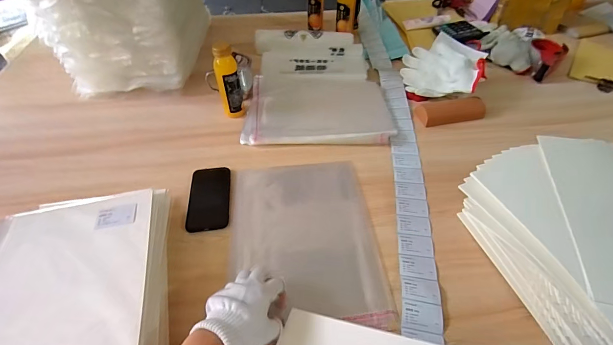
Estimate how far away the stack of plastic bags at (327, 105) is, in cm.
81.5
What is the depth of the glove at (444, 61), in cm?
83.3
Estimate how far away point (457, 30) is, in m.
1.000
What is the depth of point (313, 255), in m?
0.568
